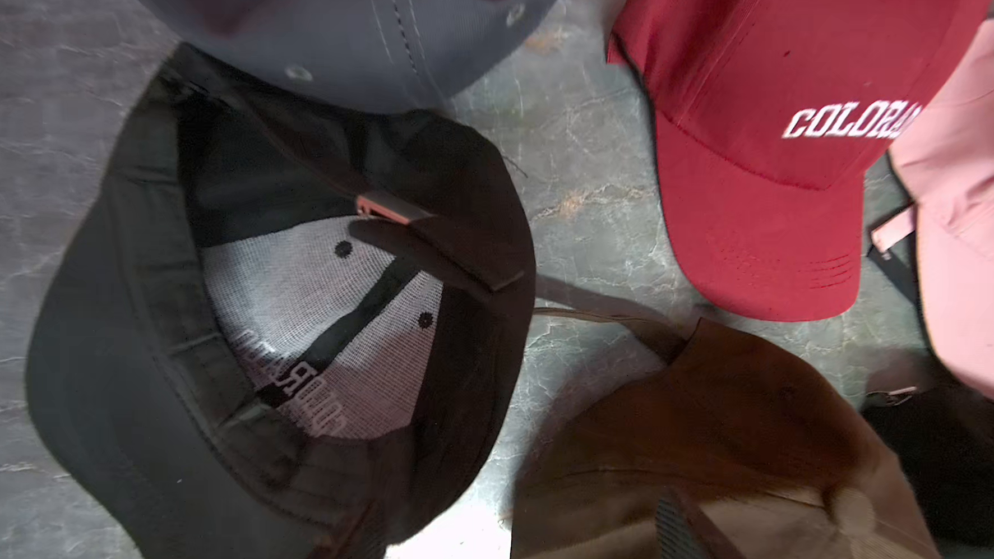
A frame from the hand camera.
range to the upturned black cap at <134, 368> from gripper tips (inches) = 7
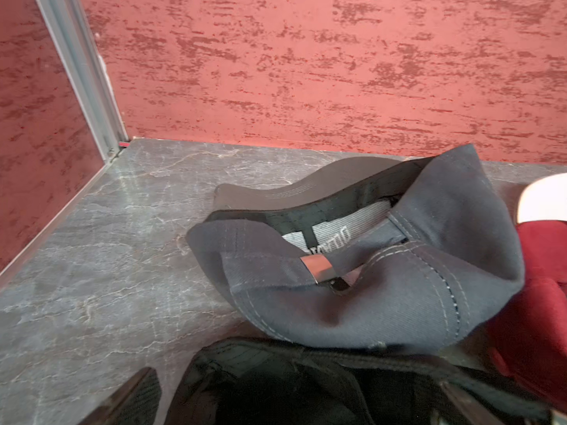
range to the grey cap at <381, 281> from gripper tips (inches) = 2
